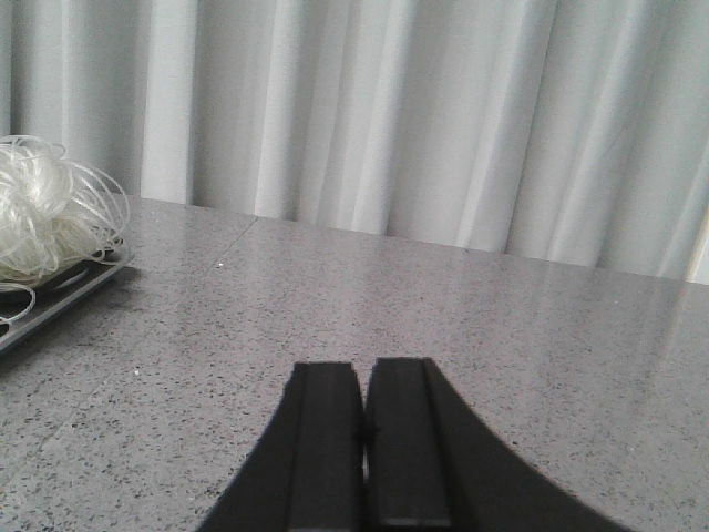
Question: Distance of point (544, 103) from the lens, in inches?
Answer: Point (544, 103) sits about 26.6 inches away.

Question: For this image, determine the depth of point (469, 422). Use inches.
Answer: Its depth is about 3.3 inches.

Question: Can you tell how far point (284, 453) is from the camera, in inches?
Answer: It's roughly 3.1 inches from the lens.

